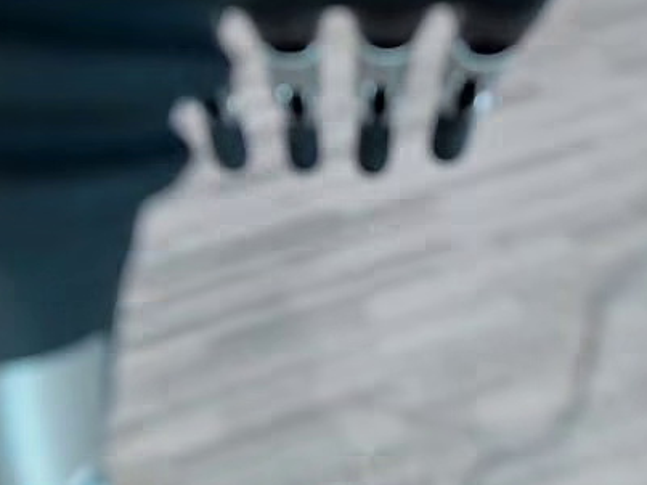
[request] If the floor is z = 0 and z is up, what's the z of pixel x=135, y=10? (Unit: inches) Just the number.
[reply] 22.7
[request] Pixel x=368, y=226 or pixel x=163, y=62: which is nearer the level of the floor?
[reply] pixel x=368, y=226
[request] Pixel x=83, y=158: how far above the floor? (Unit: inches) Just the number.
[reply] 21.6
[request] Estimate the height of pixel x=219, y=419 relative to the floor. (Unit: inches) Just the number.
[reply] 0.0
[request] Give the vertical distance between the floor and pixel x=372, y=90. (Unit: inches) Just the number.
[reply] 20.5
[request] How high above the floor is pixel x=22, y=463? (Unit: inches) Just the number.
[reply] 19.5
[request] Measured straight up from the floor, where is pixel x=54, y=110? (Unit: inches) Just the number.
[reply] 21.9
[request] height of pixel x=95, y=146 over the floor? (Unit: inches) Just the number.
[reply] 21.6
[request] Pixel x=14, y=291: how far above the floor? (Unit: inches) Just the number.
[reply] 20.9
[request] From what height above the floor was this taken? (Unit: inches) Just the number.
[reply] 24.5
